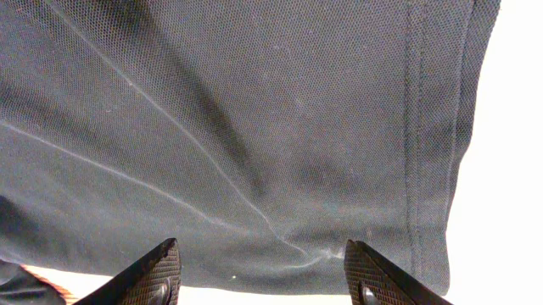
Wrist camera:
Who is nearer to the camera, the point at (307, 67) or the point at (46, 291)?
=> the point at (307, 67)
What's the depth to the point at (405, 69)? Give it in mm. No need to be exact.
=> 108 millimeters
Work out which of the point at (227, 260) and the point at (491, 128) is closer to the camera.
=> the point at (491, 128)
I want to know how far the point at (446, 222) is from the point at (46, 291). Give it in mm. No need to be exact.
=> 338 millimeters
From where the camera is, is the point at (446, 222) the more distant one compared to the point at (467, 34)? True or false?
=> true
